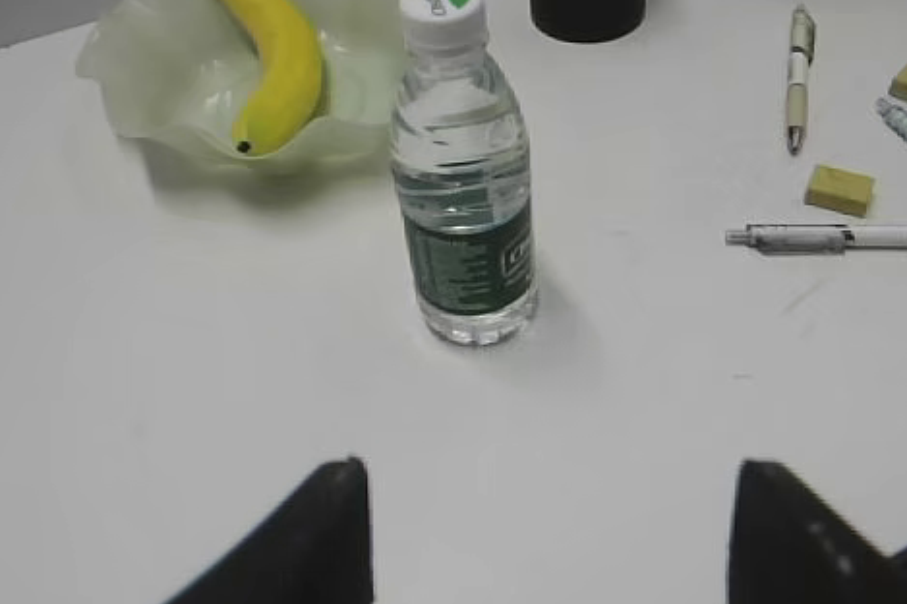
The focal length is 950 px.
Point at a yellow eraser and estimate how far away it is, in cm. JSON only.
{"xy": [838, 190], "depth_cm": 49.9}
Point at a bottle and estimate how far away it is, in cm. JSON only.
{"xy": [459, 128], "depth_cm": 36.8}
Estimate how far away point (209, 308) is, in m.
0.478
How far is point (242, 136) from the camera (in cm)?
49.0
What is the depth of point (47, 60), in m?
0.635
